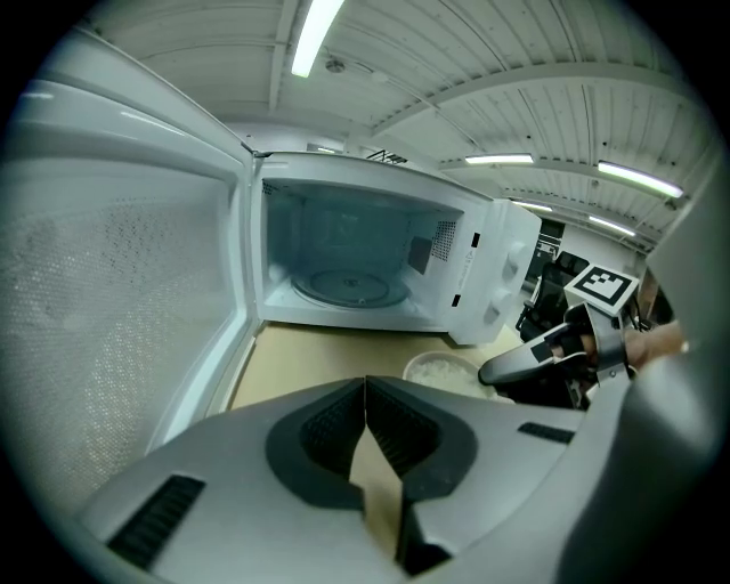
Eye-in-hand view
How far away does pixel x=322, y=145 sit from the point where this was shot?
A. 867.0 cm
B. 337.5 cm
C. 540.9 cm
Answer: B
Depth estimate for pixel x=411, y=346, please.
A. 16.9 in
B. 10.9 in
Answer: B
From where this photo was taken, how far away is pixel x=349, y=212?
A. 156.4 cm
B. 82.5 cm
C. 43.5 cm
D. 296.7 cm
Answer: C
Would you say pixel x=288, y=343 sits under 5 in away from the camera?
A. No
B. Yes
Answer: A
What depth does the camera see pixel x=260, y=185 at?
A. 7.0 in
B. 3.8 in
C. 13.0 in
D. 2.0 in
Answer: A
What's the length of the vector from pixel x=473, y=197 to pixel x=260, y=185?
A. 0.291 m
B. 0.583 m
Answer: A
